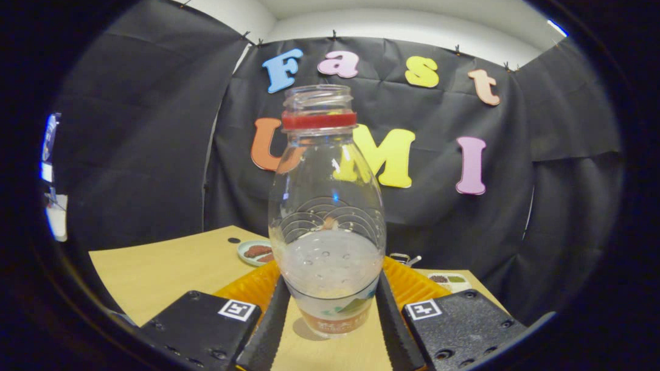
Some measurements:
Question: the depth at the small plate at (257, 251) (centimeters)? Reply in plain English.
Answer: About 65.5 cm from the camera.

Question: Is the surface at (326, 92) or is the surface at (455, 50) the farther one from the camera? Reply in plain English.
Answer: The surface at (455, 50) is the farther one.

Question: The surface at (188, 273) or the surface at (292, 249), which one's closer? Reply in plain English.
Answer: The nearer one is the surface at (292, 249).

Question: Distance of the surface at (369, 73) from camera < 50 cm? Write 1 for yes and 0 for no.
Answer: 0

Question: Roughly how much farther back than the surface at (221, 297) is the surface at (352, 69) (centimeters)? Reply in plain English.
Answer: It's 83.3 cm deeper.

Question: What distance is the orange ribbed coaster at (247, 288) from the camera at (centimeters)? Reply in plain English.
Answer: Estimated at 9.6 cm.

